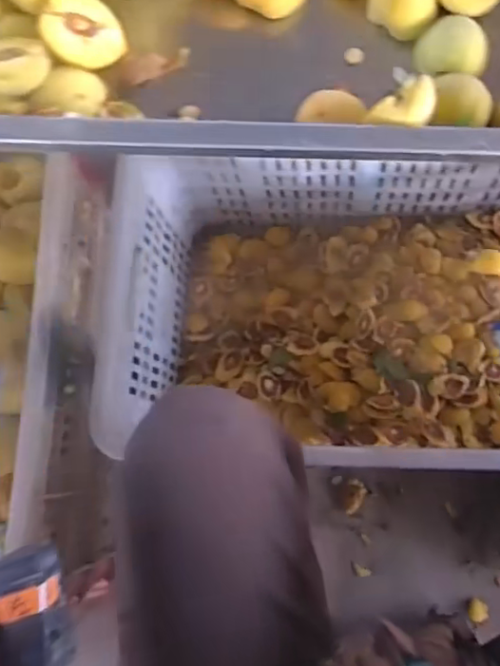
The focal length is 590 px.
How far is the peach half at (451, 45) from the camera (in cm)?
48.6
